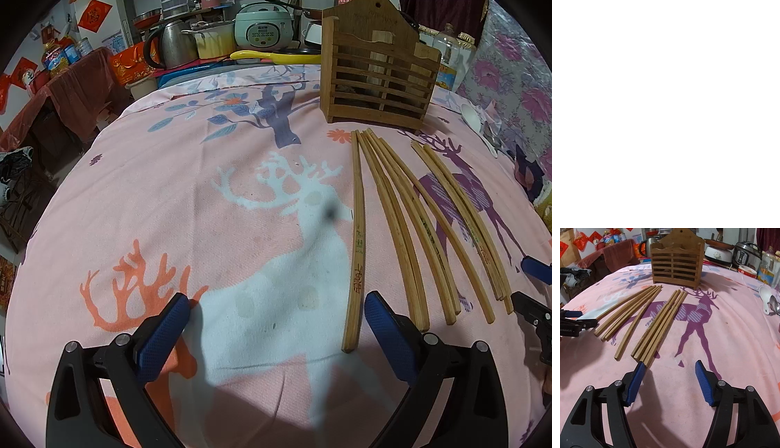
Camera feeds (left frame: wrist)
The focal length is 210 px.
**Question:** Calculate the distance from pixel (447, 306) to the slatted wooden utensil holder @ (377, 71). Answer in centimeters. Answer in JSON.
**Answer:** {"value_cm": 24.7}

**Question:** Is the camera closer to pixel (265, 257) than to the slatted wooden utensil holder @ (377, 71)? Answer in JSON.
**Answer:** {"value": true}

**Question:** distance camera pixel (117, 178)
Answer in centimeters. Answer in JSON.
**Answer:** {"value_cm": 17.9}

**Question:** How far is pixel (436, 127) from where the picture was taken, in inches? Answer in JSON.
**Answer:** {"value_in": 9.7}

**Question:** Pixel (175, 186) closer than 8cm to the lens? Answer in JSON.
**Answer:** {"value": false}

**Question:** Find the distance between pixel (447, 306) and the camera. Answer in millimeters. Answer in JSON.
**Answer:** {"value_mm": 97}

